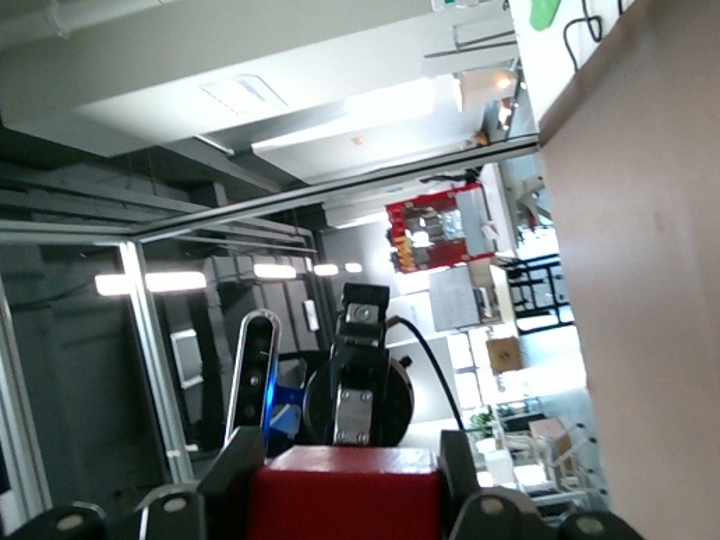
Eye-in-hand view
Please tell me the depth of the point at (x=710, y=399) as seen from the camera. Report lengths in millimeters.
Approximately 671 millimeters

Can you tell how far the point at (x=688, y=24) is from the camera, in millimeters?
Approximately 544 millimeters

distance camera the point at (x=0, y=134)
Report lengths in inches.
Approximately 128.2 inches

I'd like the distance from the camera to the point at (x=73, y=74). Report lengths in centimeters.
Approximately 303.8 centimeters

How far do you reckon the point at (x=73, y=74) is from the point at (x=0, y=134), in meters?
Approximately 0.636 meters

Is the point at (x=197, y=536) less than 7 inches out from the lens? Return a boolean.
True

